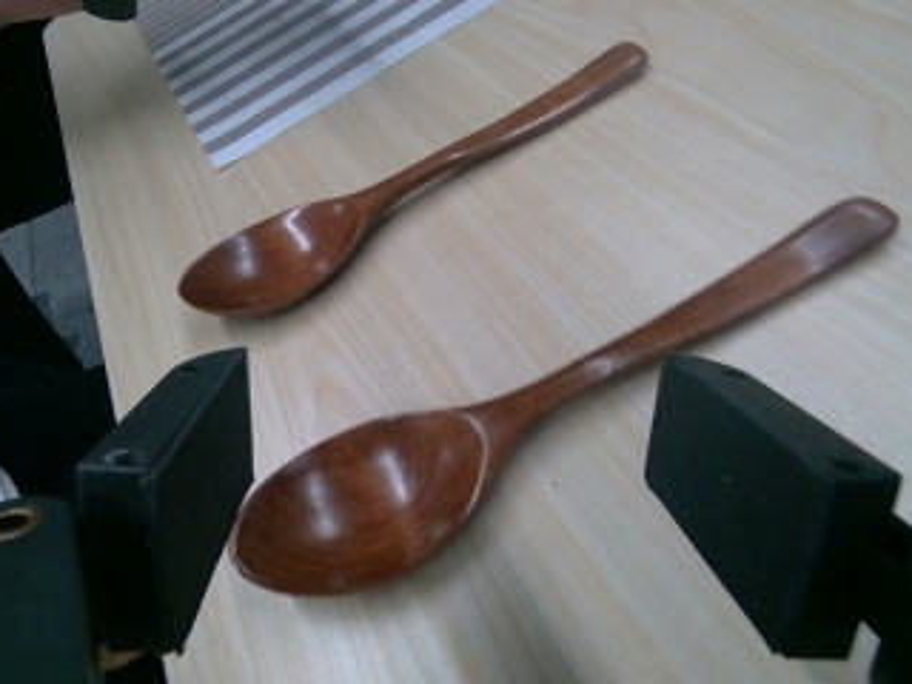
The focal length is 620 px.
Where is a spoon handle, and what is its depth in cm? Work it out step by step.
Pixel: (619, 64)
Endpoints: (375, 207), (644, 52)
Size in pixels = √((644 − 375)² + (207 − 52)²) = 310 px
Actual size ≈ 11.1 cm
Depth = focal length × actual size ÷ size in pixels = 620 × 11.1 ÷ 310 = 22.2 cm
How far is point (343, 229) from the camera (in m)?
0.214
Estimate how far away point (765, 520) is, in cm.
7.4
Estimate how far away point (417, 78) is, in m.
0.267
